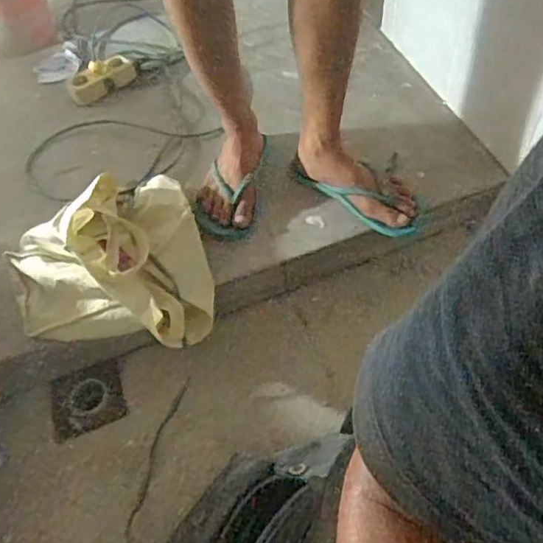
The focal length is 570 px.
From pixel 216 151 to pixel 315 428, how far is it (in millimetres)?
503

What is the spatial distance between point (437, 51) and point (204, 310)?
2.560 ft

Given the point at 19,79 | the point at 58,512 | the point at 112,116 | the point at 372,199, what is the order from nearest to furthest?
the point at 58,512, the point at 372,199, the point at 112,116, the point at 19,79

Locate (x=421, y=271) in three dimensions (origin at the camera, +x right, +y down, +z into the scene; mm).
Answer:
(257, -2, 969)

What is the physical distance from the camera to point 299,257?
948 mm

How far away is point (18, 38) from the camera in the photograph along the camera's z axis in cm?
131.5

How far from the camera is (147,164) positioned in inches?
43.83

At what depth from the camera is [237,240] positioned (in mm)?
952

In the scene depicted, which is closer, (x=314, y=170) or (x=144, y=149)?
(x=314, y=170)

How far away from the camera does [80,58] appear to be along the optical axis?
51.02 inches

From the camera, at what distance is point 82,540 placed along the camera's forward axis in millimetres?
808

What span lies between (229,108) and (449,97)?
24.12 inches

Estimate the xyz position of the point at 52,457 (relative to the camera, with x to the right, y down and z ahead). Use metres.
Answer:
(-0.307, 0.258, 0.866)

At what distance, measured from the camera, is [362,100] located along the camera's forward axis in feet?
3.678

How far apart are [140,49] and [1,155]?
0.392 m

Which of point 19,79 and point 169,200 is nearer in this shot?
point 169,200

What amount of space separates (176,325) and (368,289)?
0.324 metres

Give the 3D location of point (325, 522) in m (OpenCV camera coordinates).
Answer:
(0.066, 0.295, 0.722)

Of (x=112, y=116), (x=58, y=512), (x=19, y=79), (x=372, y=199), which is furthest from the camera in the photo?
(x=19, y=79)

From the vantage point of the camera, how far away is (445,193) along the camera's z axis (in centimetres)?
97.3

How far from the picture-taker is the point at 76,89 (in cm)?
119.9

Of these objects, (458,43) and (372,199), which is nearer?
(372,199)

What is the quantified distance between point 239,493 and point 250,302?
0.302 meters
